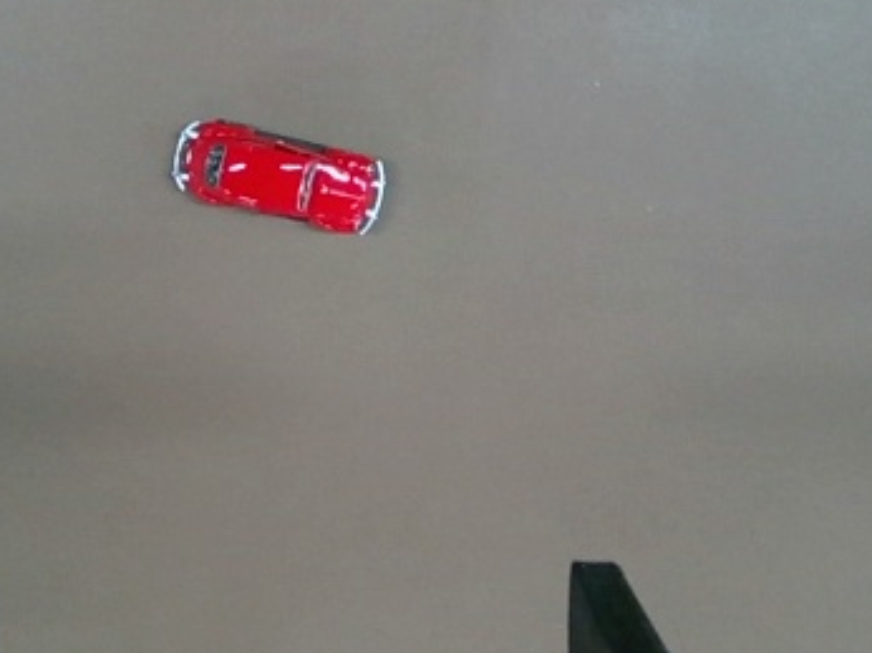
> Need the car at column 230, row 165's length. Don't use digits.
Twelve centimetres
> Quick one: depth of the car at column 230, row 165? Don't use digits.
Fifty-four centimetres
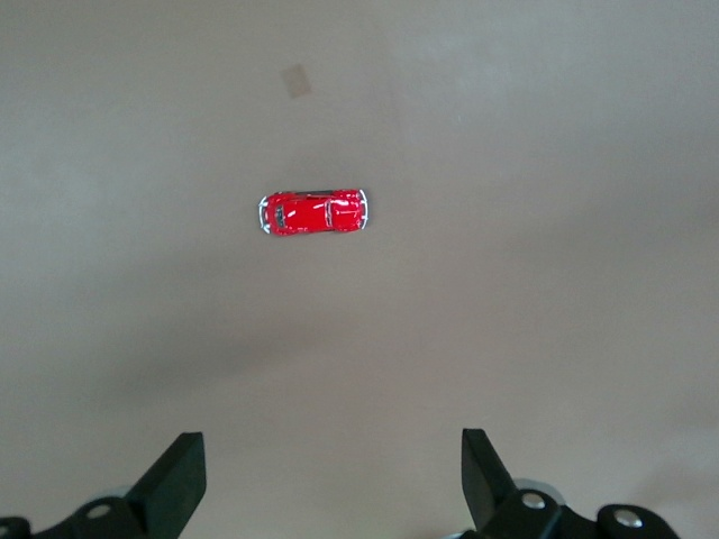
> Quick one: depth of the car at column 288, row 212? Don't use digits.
Forty-seven centimetres
